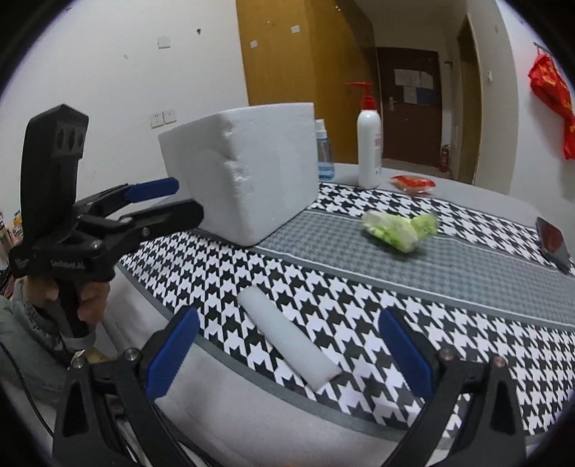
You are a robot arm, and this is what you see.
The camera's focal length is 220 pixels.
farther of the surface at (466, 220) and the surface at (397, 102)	surface at (397, 102)
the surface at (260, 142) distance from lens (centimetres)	22
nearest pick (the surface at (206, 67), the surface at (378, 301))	surface at (378, 301)
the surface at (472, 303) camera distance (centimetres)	15
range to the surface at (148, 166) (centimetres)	99
